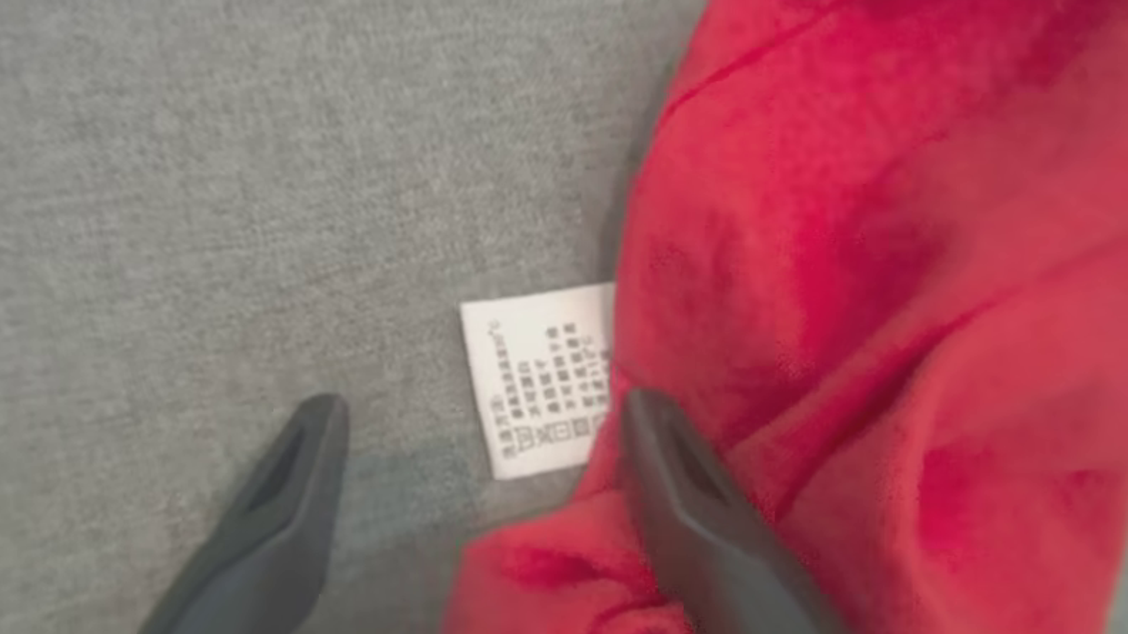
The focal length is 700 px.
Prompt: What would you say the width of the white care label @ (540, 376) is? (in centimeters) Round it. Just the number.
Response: 2

